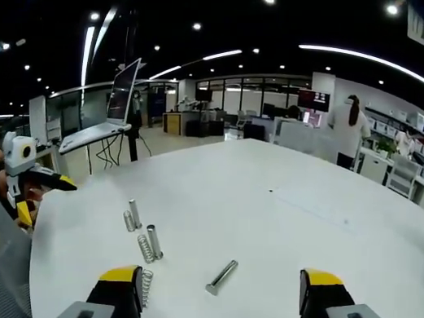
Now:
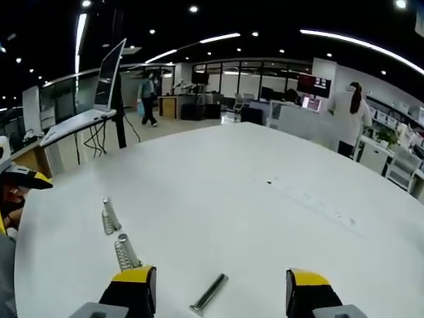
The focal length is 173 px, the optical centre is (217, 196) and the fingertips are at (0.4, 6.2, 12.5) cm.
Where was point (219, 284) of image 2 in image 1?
[230, 268]
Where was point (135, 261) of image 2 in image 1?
[158, 251]
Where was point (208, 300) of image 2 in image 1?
[221, 279]
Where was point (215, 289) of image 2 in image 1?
[227, 271]
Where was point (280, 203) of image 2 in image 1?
[283, 208]
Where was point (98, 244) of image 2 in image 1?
[119, 240]
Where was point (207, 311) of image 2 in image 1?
[220, 289]
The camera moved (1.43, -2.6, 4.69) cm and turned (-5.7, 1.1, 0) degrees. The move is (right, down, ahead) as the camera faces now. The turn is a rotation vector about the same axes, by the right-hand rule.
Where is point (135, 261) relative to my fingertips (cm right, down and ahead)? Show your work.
Same point in image 1: (158, 251)
Lens distortion: too large to triangulate
Depth ≈ 18.8 cm
Right of the camera ≈ -10.2 cm
Down from the camera ≈ 8.2 cm
Offset = (right, down, depth) - fingertips = (-10.2, 8.2, 18.8) - (0.4, 6.2, 12.5) = (-10.6, 2.0, 6.3) cm
Between the fingers? no
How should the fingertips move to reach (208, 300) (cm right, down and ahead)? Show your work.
Same point in image 1: (221, 279)
Lens distortion: too large to triangulate
Depth ≈ 16.4 cm
Right of the camera ≈ -0.9 cm
Down from the camera ≈ 11.4 cm
Offset = (right, down, depth) - fingertips = (-0.9, 11.4, 16.4) - (0.4, 6.2, 12.5) = (-1.3, 5.2, 3.9) cm
Between the fingers? no
